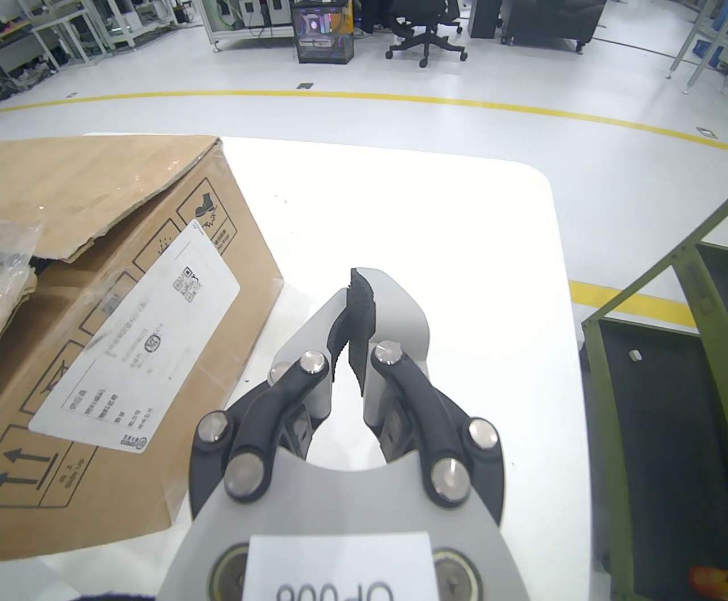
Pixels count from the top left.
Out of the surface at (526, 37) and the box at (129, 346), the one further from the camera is the surface at (526, 37).
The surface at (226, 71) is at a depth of two hundred thirty-three centimetres.
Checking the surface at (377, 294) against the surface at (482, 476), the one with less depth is the surface at (482, 476).
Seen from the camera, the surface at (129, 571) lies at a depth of eighteen centimetres.
